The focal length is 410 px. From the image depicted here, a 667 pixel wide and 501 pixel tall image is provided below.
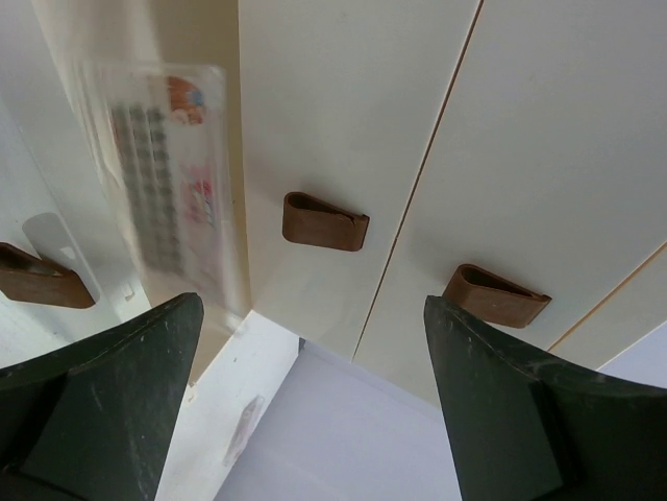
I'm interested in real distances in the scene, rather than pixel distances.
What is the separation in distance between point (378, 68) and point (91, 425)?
122mm

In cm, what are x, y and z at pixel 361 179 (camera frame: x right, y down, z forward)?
(1.4, -3.0, 16.0)

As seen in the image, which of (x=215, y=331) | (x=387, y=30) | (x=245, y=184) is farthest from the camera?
(x=215, y=331)

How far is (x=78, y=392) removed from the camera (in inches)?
2.99

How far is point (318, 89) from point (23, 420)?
0.407ft

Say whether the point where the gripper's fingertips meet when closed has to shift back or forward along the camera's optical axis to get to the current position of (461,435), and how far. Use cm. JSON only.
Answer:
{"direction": "back", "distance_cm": 4.1}

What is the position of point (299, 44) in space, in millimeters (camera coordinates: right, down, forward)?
(-9, -70, 136)

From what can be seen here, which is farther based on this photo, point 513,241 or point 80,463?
point 513,241

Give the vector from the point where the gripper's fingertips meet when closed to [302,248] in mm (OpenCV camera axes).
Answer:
(-6, -20, 58)

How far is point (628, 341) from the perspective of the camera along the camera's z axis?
15.4cm

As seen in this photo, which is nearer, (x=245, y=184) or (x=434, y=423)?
(x=245, y=184)

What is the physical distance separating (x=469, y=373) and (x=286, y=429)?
2.997 ft

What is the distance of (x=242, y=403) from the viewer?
2.228 feet

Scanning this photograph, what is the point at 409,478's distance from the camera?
89.3 centimetres

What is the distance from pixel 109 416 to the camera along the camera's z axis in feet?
0.28

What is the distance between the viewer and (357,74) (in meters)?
0.13

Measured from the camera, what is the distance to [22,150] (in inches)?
4.06

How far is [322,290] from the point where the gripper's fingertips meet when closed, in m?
0.08

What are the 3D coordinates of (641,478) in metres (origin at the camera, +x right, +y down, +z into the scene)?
(0.040, 0.028, 0.051)

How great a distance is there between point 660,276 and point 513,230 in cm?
4.8

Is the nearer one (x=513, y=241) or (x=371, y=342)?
(x=513, y=241)

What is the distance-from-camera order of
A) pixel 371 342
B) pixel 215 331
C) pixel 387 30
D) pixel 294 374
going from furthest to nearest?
pixel 294 374
pixel 215 331
pixel 371 342
pixel 387 30

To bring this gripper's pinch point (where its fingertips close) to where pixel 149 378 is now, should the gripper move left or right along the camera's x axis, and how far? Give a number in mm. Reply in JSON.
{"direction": "left", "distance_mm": 40}

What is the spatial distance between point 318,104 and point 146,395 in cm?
10.9

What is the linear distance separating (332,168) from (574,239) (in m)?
0.09

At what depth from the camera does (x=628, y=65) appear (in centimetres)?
10.1

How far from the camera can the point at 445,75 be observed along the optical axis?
0.12m
